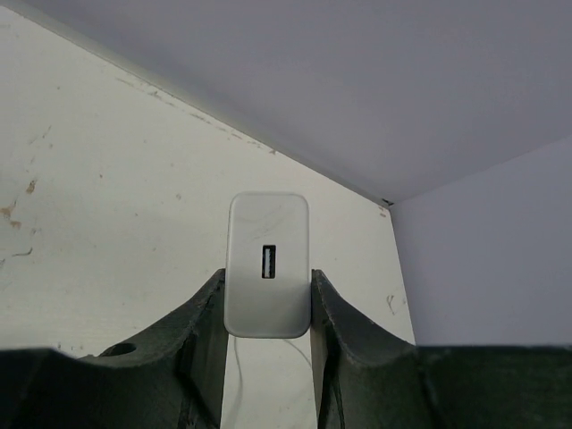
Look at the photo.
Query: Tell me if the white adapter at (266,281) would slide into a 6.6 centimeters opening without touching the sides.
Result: Yes.
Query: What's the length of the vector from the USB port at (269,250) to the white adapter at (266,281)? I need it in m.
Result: 0.011 meters.
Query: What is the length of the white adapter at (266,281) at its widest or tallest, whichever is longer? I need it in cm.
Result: 5.0 centimeters.
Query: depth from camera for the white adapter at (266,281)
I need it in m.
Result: 0.121 meters.
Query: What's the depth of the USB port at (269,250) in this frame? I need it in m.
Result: 0.123 meters.
